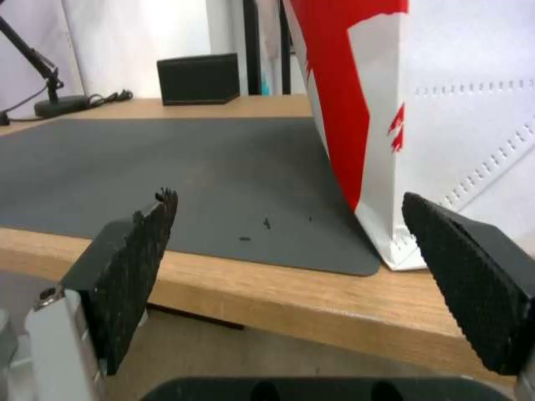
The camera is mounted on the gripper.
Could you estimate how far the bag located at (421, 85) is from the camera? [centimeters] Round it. 20 cm
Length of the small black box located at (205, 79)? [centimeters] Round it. 23 cm
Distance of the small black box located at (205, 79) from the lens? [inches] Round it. 30 in
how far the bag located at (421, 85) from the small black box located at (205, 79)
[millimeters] 652 mm
